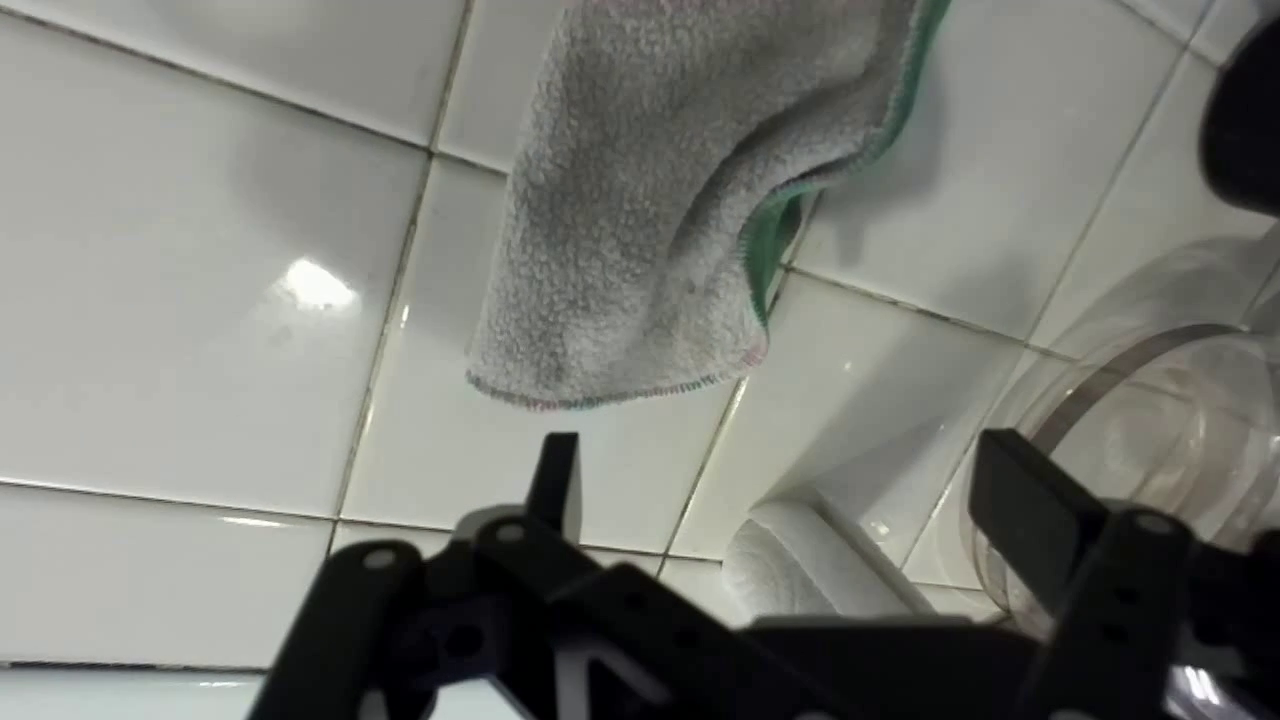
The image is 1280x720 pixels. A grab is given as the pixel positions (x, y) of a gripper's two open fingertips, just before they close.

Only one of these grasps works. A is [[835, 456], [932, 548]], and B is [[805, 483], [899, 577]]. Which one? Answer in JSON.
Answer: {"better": "B", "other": "slips"}

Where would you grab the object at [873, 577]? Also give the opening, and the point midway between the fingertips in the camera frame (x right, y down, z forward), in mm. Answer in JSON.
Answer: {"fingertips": [[779, 634], [814, 495]], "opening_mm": 59, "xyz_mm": [52, 69, 252]}

